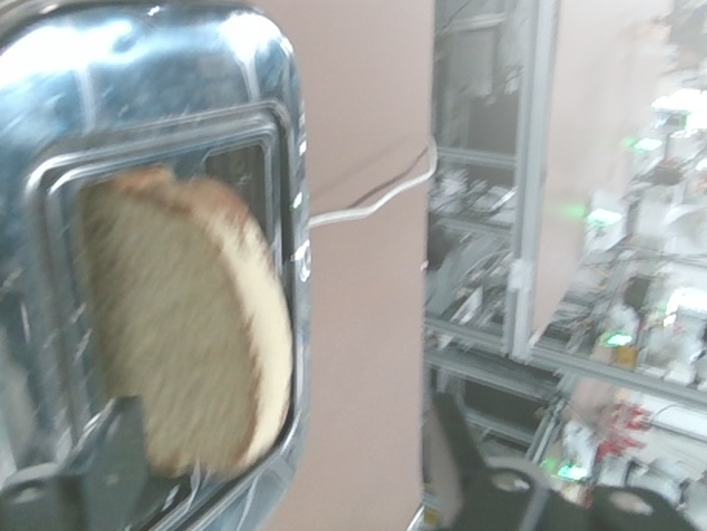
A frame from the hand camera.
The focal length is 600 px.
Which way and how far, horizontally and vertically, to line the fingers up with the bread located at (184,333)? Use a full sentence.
Pointing the fingers straight at the bread located at (184,333) calls for a shift of 34 millimeters to the left and 12 millimeters up.
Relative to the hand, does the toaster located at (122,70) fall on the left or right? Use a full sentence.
For alignment with the toaster located at (122,70), the direction of travel is left.
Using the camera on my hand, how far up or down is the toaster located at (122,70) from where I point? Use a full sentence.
Relative to where the jaws point in the wrist view, the toaster located at (122,70) is 95 millimeters up.
